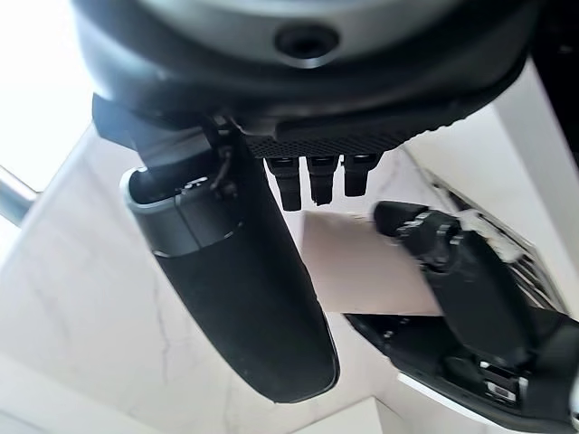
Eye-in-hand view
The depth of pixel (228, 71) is 5 cm.
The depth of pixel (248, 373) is 9 cm.
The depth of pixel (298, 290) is 9 cm.
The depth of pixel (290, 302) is 8 cm.
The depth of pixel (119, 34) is 4 cm.
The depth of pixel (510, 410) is 14 cm.
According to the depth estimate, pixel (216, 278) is 7 cm from the camera.
